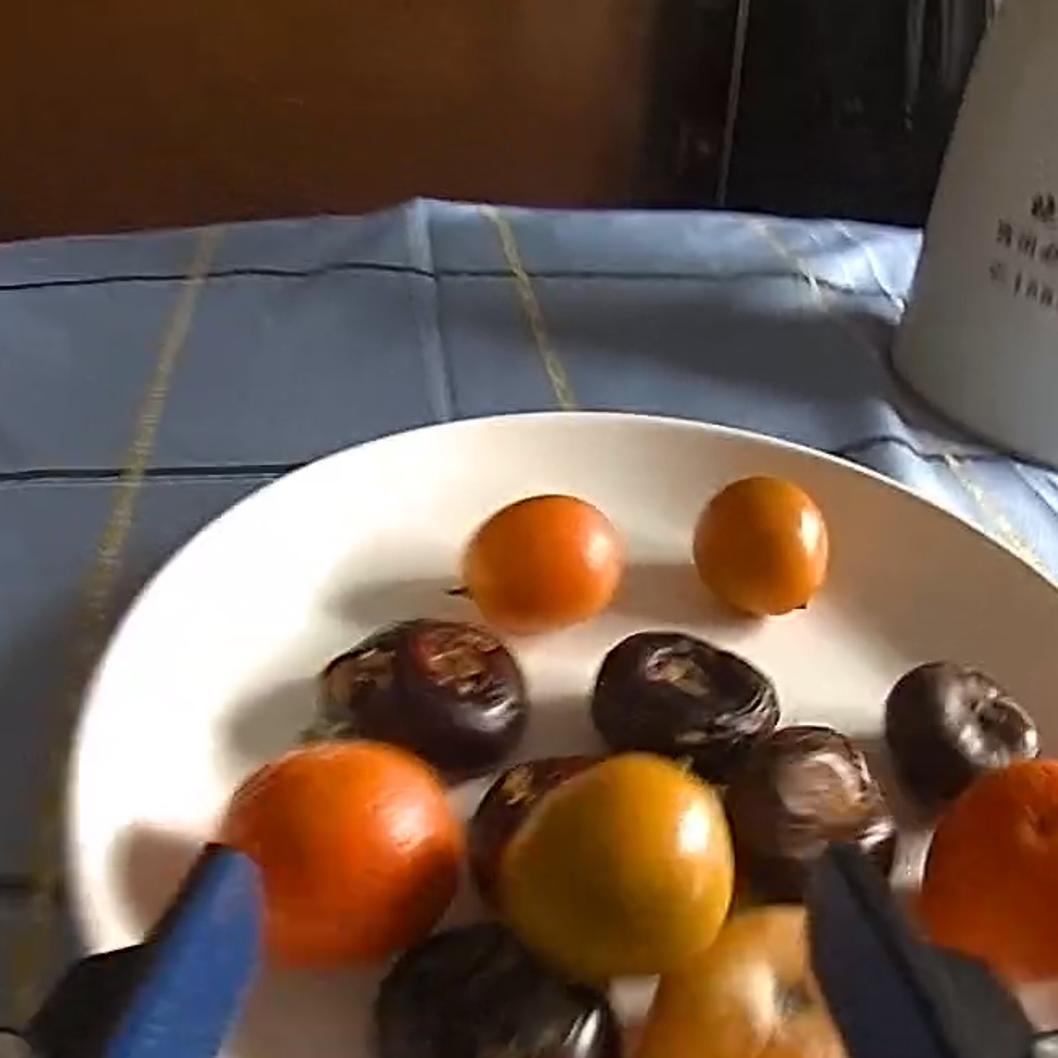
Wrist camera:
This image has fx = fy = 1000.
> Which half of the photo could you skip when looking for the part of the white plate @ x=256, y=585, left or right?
right
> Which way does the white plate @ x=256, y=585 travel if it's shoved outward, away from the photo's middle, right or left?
left
